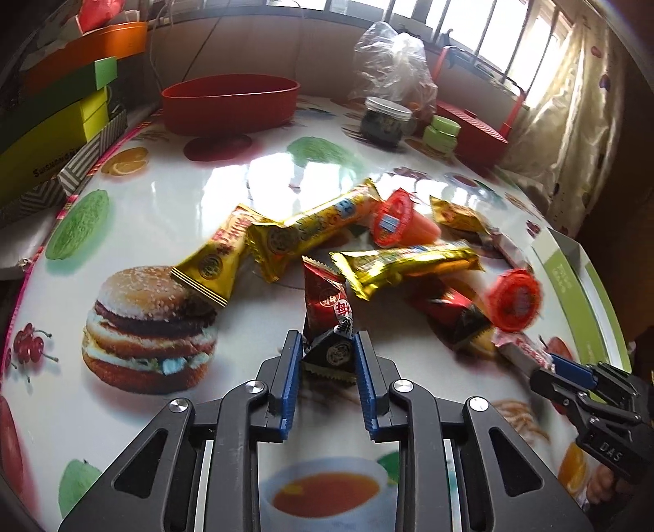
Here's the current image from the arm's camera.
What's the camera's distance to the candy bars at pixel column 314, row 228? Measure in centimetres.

roughly 16 centimetres

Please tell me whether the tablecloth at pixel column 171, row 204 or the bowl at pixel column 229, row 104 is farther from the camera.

the bowl

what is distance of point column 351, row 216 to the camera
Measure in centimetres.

roughly 18 centimetres

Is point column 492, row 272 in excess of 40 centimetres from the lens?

no

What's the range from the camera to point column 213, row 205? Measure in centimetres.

roughly 18 centimetres

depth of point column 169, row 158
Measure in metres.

roughly 0.22 metres

